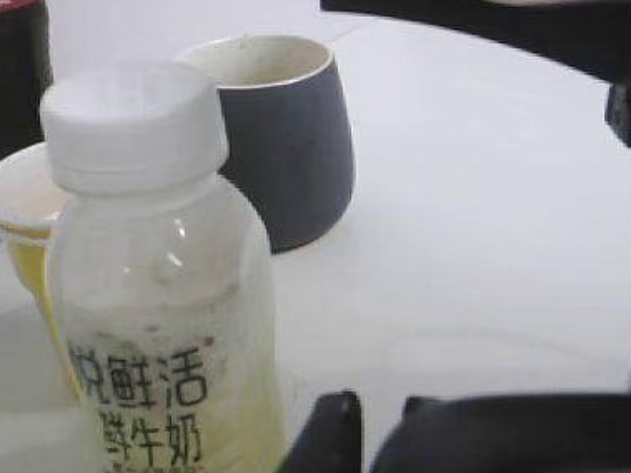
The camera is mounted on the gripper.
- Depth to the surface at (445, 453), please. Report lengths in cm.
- The surface at (445, 453) sits about 7.4cm away.
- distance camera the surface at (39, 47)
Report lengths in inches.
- Estimated at 16.0in.
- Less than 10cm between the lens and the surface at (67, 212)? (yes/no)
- no
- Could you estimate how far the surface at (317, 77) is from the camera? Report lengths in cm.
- 37.7cm or so.
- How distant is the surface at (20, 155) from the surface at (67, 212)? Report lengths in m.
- 0.122m
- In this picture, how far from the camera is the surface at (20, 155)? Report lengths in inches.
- The surface at (20, 155) sits about 12.1in away.
